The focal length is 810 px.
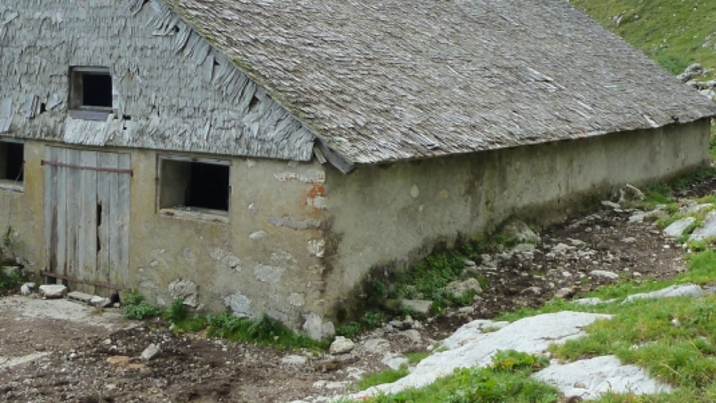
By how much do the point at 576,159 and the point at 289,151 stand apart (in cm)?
752

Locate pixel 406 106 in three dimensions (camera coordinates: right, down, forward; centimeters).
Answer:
(64, -130, 1112)

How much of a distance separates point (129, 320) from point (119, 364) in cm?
162

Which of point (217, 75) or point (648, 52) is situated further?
point (648, 52)

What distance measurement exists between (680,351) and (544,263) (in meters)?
6.39

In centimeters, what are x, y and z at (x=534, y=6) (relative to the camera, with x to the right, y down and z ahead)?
(454, -510, 2142)

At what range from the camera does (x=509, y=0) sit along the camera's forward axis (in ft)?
67.1

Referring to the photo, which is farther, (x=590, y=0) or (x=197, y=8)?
(x=590, y=0)

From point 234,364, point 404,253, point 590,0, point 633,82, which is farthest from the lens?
point 590,0

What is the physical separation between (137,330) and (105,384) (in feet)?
5.71

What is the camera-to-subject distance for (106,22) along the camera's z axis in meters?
10.9

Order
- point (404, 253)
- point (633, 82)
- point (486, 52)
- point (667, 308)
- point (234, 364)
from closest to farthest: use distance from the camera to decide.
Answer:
point (667, 308)
point (234, 364)
point (404, 253)
point (486, 52)
point (633, 82)

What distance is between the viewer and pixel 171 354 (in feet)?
30.9

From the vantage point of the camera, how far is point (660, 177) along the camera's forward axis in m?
18.8

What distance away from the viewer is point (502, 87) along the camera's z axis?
13.9m

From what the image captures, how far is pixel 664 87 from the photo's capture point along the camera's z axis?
20.3 metres

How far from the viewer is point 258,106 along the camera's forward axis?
9671 millimetres

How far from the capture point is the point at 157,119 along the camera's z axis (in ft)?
34.6

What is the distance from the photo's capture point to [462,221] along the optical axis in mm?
12200

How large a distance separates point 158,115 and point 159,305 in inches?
101

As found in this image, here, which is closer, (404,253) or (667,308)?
(667,308)

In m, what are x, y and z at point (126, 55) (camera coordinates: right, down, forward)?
(-3.20, -2.01, 10.79)

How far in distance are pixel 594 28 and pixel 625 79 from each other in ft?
12.2
